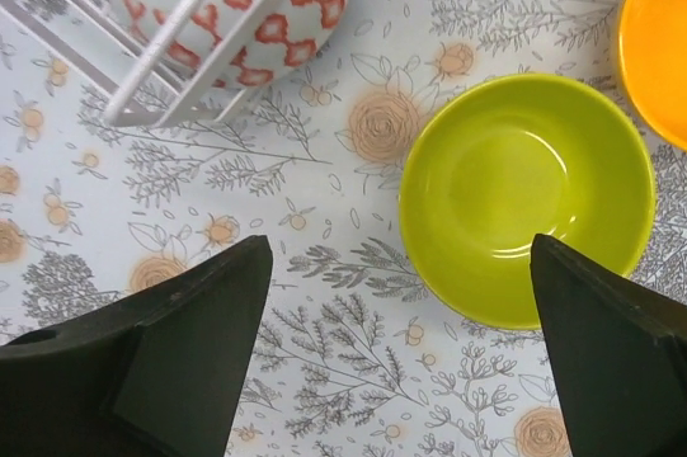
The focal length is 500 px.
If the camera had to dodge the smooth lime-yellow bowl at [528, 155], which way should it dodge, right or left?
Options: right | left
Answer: left
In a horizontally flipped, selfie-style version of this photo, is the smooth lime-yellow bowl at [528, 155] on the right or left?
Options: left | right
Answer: left
